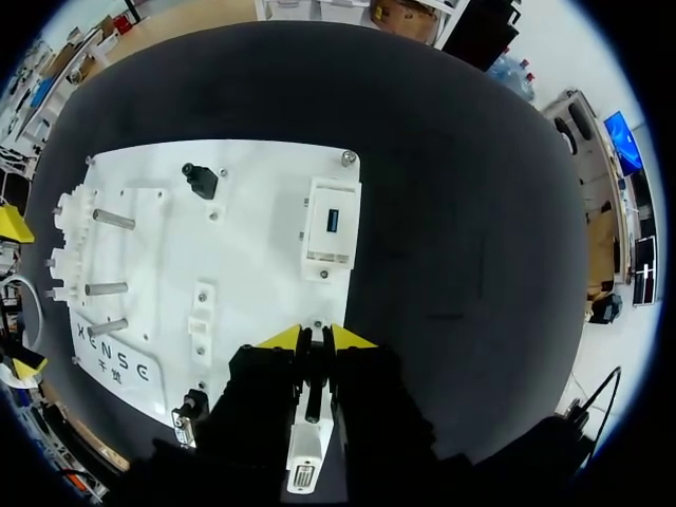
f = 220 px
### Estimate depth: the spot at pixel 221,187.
135mm

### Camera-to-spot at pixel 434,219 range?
148mm

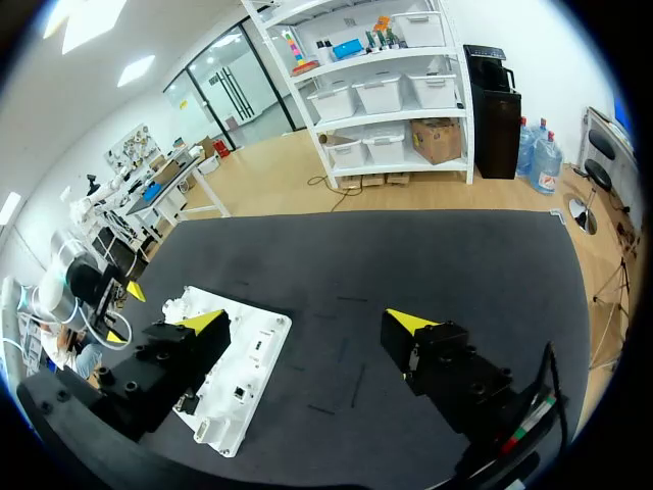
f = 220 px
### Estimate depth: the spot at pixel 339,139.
1502mm

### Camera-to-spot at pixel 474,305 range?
207mm

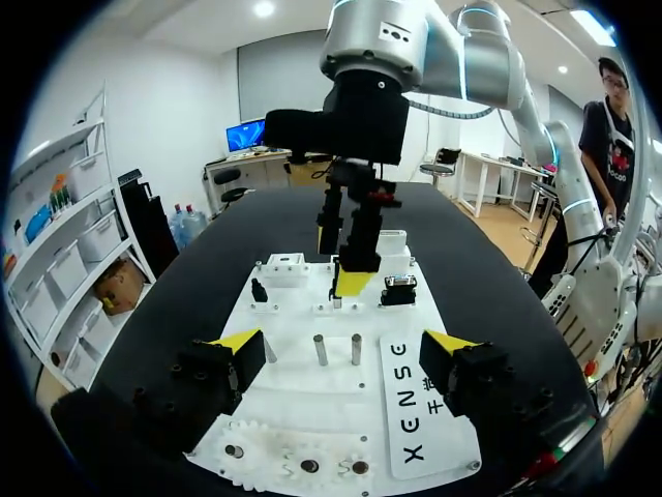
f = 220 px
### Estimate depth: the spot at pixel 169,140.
1504mm

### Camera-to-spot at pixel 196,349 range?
66mm

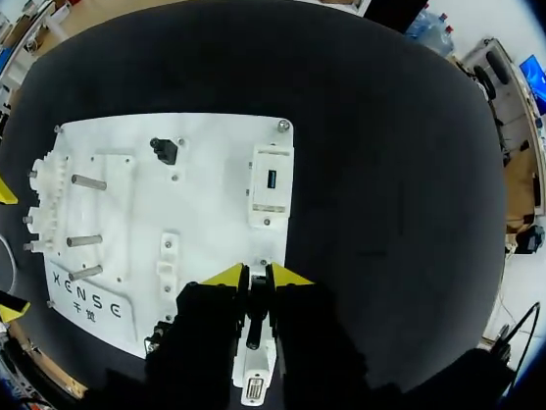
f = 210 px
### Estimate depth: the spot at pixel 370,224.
169mm

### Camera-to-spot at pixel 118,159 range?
147mm

